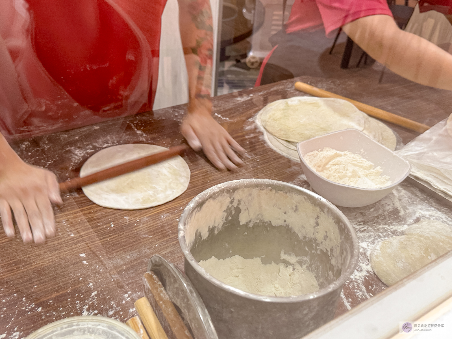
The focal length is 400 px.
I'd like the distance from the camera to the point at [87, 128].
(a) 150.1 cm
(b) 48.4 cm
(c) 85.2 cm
(c)
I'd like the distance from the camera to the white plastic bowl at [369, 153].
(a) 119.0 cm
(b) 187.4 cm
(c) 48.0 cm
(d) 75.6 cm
(d)
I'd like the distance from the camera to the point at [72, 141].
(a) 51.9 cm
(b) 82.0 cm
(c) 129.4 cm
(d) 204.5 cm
(b)
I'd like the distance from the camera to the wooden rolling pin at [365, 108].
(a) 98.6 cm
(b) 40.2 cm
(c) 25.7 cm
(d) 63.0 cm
(a)
